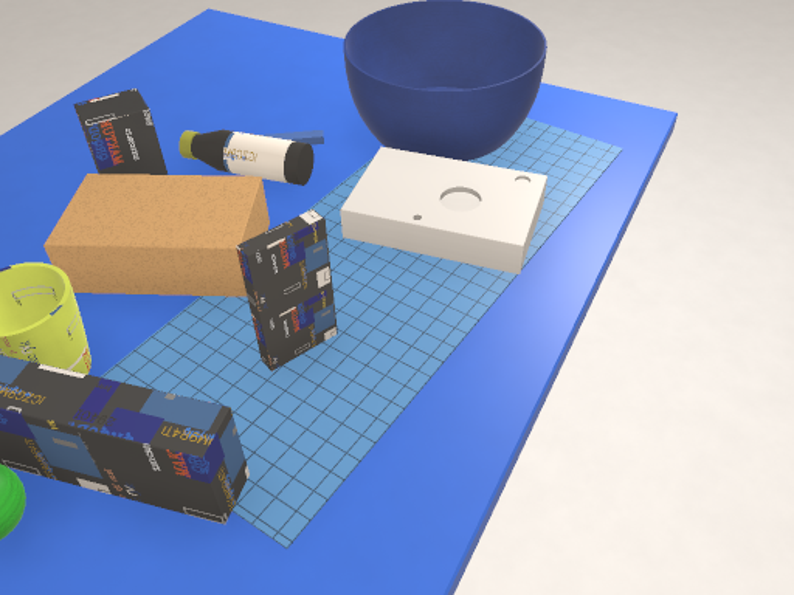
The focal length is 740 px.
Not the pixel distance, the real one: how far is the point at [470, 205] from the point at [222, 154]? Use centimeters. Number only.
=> 27.1
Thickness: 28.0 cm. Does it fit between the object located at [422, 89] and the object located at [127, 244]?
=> no
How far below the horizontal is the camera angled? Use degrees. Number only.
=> 44
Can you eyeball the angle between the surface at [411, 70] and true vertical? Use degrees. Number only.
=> 26
